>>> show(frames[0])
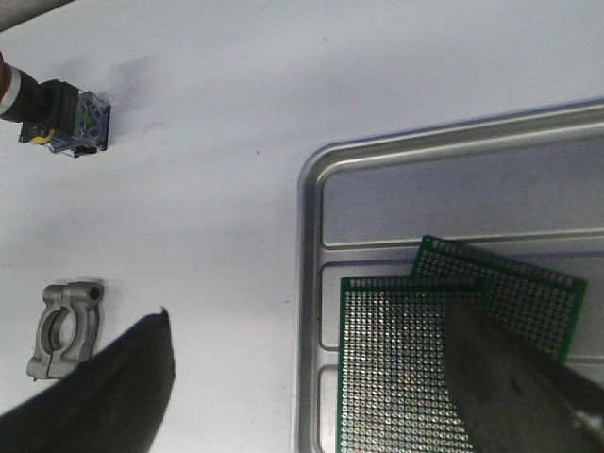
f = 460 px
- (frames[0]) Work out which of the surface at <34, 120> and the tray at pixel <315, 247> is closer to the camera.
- the tray at pixel <315, 247>
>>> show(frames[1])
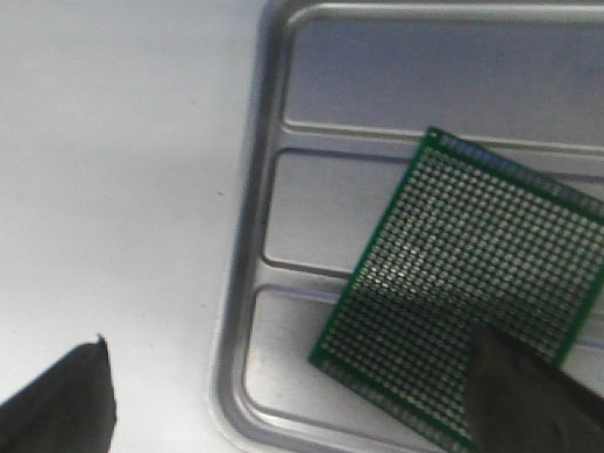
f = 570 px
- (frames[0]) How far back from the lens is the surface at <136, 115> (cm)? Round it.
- 30 cm
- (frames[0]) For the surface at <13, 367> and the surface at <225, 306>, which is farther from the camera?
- the surface at <13, 367>
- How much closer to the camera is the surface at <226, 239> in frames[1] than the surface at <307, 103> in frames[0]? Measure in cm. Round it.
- 5 cm
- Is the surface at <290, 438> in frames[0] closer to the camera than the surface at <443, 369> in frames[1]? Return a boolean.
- false
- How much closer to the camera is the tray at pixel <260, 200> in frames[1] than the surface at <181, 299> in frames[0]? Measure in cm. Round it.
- 6 cm
